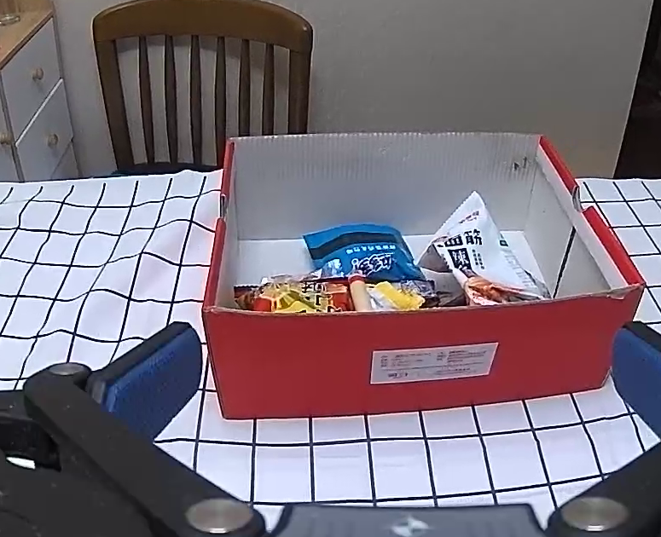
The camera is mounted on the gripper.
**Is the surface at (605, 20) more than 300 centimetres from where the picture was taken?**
no

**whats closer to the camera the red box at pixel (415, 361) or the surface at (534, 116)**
the red box at pixel (415, 361)

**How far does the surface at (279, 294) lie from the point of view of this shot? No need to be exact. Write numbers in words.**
forty-six centimetres

